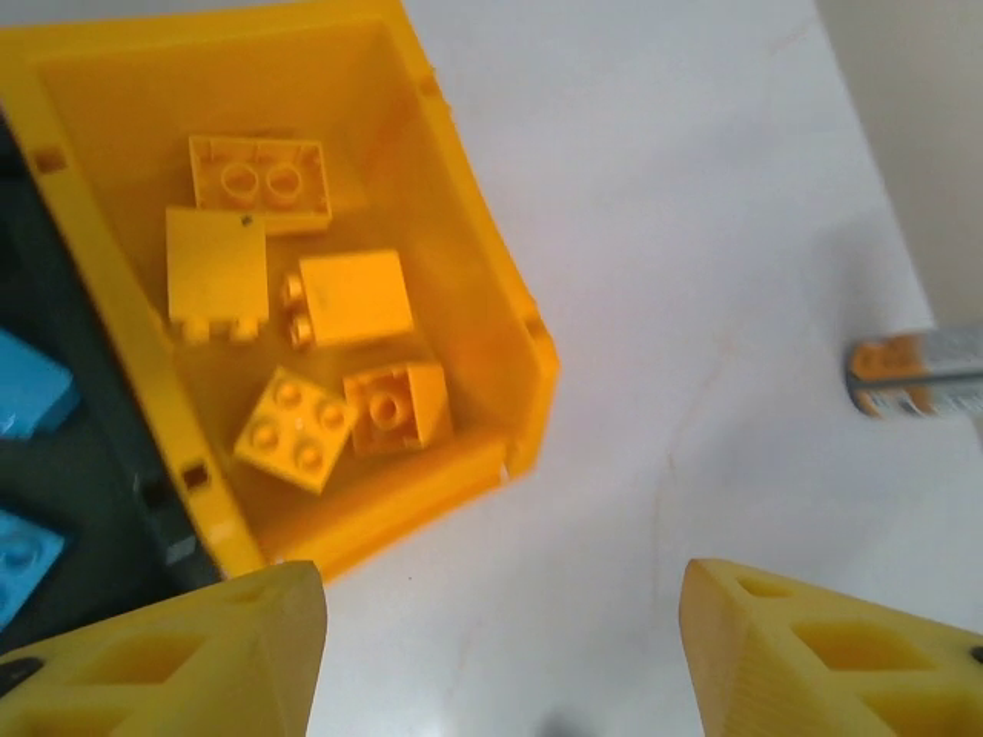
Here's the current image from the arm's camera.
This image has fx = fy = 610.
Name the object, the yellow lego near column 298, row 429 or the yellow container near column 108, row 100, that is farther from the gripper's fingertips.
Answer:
yellow container
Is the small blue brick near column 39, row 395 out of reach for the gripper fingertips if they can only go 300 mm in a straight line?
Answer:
no
